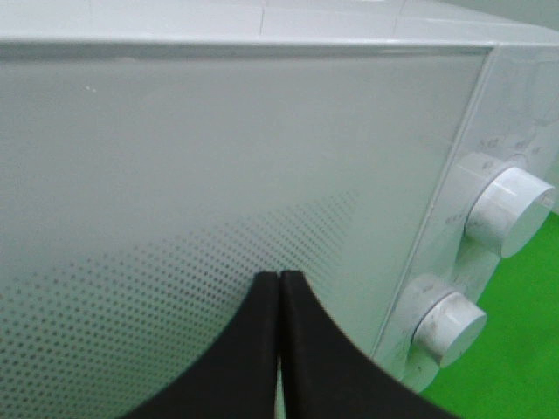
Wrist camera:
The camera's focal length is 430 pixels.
Which is at less depth: the spot at pixel column 22, row 117 or the spot at pixel column 286, row 165?
the spot at pixel column 22, row 117

What's the z-distance of the spot at pixel column 297, row 297 from the camera?
about 9.9 cm

If you stretched a string from the spot at pixel column 199, row 385 straight to the spot at pixel column 157, row 403, how long would it be?
about 0.7 cm

Need the farther of the spot at pixel column 250, row 330 and the spot at pixel column 157, row 403 from the camera.
the spot at pixel column 250, row 330

Please report the distance between the lens and the spot at pixel column 101, row 188.
about 8.3 cm

